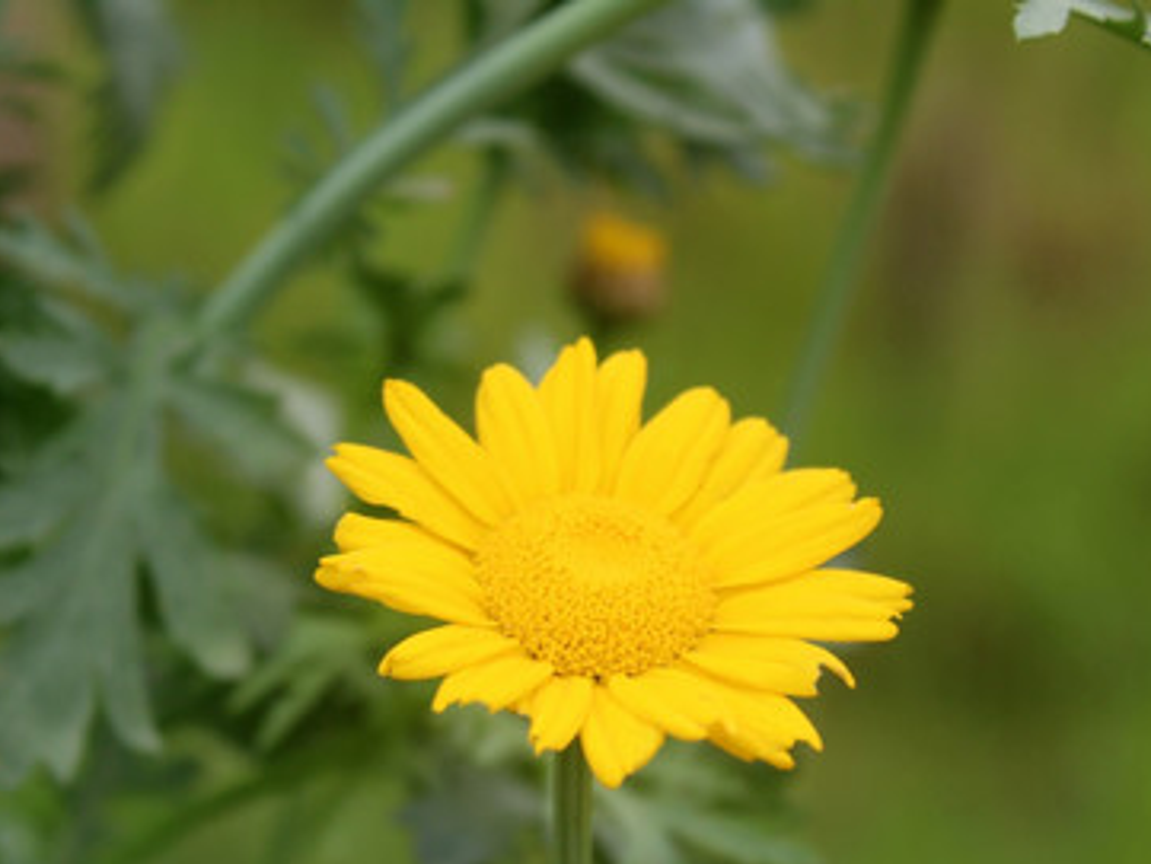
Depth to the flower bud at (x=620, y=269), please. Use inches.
approximately 17.0 in
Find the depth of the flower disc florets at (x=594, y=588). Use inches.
approximately 9.8 in
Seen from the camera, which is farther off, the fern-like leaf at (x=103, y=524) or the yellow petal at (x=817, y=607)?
the fern-like leaf
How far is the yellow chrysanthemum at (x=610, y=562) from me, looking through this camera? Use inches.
approximately 10.0 in
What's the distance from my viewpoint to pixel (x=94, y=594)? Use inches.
approximately 12.7 in
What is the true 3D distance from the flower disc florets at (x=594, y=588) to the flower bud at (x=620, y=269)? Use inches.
approximately 7.4 in
